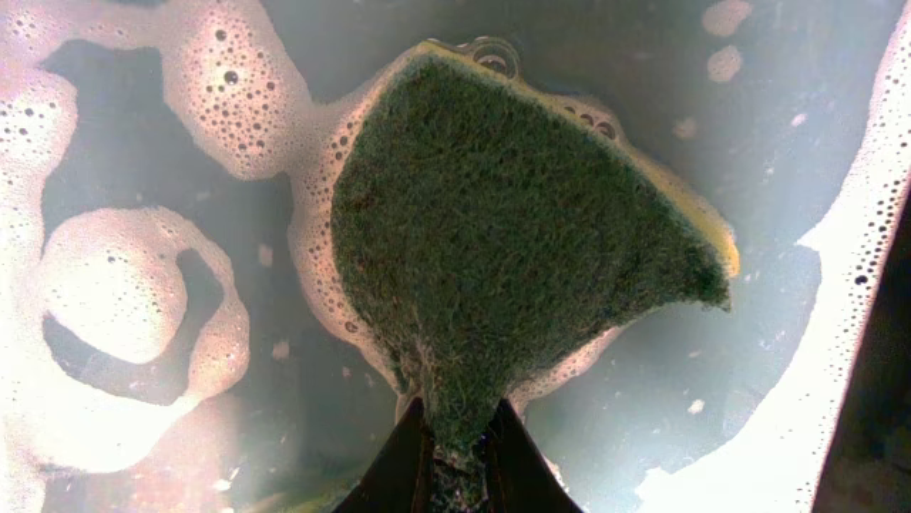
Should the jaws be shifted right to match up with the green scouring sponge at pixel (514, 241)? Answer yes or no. yes
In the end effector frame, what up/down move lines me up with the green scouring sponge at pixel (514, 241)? up by 39 millimetres
